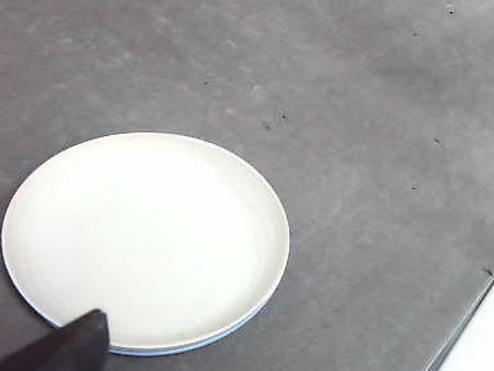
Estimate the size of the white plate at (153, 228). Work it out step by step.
Physical span ≈ 20.9 cm
Opposite edges: (3, 243), (288, 243)
Apparent span = 288 - 3 = 285 px
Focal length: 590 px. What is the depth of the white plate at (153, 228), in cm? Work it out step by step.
Distance from the camera = focal length · physical span / apparent span = 590 · 20.9 / 285 = 43.3 cm
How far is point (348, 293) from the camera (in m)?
0.48
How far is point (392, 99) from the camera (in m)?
0.66
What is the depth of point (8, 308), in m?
0.41
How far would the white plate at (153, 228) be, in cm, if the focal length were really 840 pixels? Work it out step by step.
Distance from the camera = focal length · physical span / apparent span = 840 · 20.9 / 285 = 61.6 cm
